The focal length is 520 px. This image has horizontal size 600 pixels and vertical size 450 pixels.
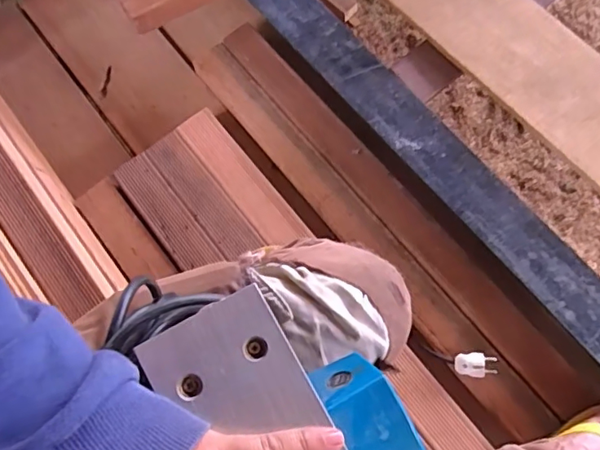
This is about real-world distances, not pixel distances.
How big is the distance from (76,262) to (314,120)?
466mm

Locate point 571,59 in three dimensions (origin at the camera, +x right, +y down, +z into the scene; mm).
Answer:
(468, -284, 903)

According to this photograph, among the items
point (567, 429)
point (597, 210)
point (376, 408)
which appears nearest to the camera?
point (376, 408)

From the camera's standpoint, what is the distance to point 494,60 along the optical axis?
0.893 meters

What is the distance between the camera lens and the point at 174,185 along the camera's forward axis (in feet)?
3.042

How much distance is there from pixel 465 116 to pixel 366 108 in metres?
1.103

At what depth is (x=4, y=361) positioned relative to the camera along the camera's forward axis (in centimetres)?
24.1

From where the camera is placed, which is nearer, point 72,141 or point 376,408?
point 376,408

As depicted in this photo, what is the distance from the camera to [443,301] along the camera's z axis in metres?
0.855

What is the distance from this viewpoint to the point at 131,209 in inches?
36.56

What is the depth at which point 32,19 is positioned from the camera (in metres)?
1.091

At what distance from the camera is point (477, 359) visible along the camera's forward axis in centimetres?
79.6

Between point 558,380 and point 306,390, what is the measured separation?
67.4 centimetres

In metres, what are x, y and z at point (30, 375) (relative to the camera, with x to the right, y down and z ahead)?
(-0.125, 0.070, 0.243)

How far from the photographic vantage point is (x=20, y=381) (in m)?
0.239

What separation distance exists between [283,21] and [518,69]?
1.394 ft

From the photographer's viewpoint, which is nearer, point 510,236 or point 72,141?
point 510,236

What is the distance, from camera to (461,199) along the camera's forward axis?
845mm

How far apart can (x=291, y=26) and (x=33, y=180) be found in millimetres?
518

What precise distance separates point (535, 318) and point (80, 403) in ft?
2.553

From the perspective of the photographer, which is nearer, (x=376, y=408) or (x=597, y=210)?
(x=376, y=408)

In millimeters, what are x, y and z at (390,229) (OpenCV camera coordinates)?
(154, 8, 887)

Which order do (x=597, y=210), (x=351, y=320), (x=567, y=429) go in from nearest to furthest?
(x=351, y=320), (x=567, y=429), (x=597, y=210)
